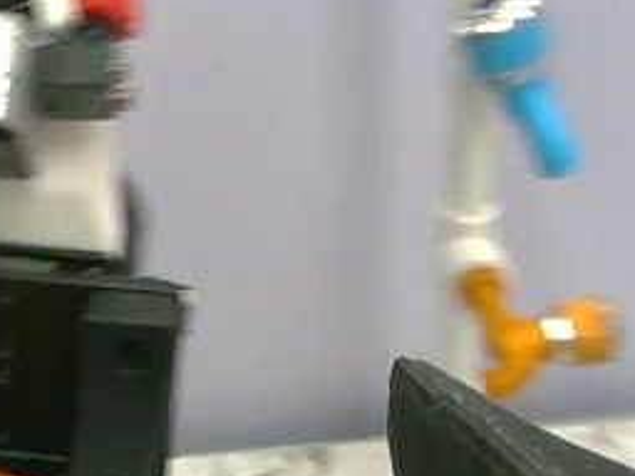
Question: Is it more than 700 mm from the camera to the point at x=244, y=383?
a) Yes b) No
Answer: a

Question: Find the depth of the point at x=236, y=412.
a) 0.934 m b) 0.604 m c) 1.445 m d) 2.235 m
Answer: a

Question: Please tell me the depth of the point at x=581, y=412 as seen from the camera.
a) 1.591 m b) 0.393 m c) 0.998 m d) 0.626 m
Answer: c

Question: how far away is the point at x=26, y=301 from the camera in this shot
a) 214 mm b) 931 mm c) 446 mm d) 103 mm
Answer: a

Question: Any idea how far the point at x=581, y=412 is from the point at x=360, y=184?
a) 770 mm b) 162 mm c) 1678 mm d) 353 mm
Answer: d

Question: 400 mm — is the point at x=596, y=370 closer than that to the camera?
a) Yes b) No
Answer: b

